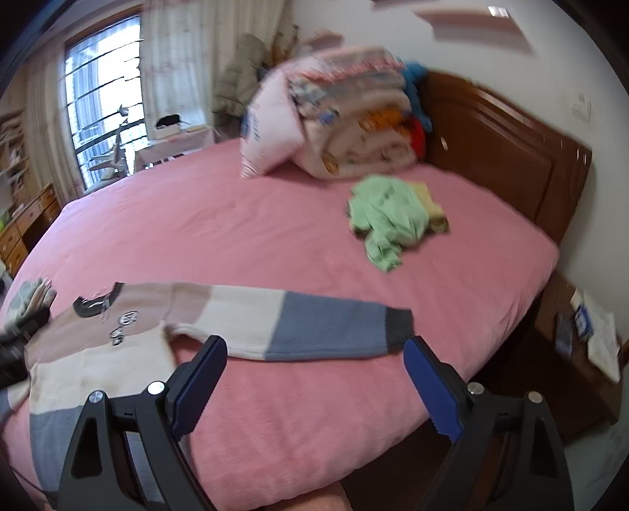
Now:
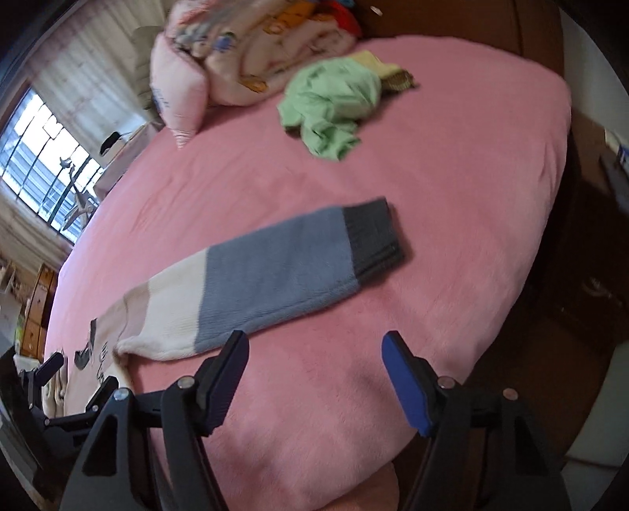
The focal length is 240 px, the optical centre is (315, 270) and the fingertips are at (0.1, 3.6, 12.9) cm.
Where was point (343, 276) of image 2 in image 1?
[379, 344]
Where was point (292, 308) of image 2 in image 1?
[347, 353]
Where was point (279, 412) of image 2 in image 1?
[325, 409]
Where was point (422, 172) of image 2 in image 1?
[434, 300]
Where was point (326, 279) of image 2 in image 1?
[369, 343]
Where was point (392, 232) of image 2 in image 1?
[411, 330]
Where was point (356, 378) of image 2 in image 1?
[376, 398]
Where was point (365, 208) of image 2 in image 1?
[398, 312]
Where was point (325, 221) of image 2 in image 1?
[374, 311]
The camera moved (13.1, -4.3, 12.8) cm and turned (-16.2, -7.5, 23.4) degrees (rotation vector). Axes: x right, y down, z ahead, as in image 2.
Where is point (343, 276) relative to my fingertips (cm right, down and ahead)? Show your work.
Match in image 1: (379, 344)
Lens distortion: too large to triangulate
Depth ≈ 19.9 cm
Right of the camera = (x - centre x) × depth / focal length = (343 - 315) × 19.9 / 240 = 2.3 cm
Down from the camera = (y - centre y) × depth / focal length = (276 - 270) × 19.9 / 240 = 0.5 cm
Offset = (right, down, depth) - fingertips = (2.3, 0.5, 19.9) - (0.1, 3.6, 12.9) = (2.2, -3.1, 7.0) cm
Between the fingers? no
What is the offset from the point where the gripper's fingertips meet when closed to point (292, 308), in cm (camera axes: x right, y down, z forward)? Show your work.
Match in image 1: (347, 353)
Lens distortion: small
With the camera's turn undone = (347, 353) rotated by (16.2, 7.5, -23.4) degrees = (394, 260)
Disparity in x = 394 - 292 = 102 px
Pixels from centre = 394 - 315 = 79 px
Depth = (focal length × move right - pixels from centre × move ahead) / disparity = (240 × 13.1 - 79 × 12.8) / 102 = (3144 - 1011.2) / 102 = 2132.8 / 102 = 20.9 cm
Right of the camera = (x - centre x) × depth / focal length = (292 - 315) × 20.9 / 240 = -2.0 cm
Down from the camera = (y - centre y) × depth / focal length = (308 - 270) × 20.9 / 240 = 3.3 cm
Offset = (right, down, depth) - fingertips = (-2.0, 3.3, 20.9) - (0.1, 3.6, 12.9) = (-2.1, -0.3, 8.0) cm
Between the fingers? no
